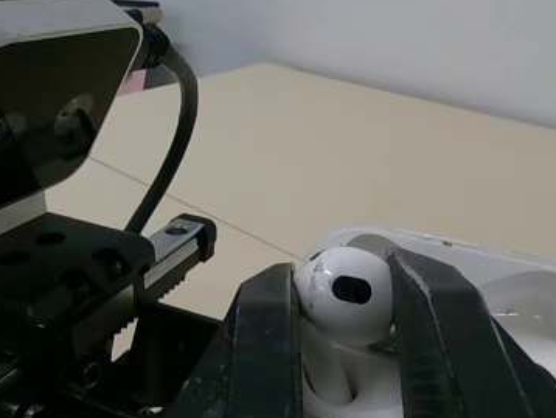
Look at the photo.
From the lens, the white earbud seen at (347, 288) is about 4 inches away.
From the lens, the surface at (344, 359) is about 4 inches away.
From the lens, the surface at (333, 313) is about 4 inches away.
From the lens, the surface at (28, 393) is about 4 inches away.
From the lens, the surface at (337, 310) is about 4 inches away.
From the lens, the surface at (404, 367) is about 3 inches away.
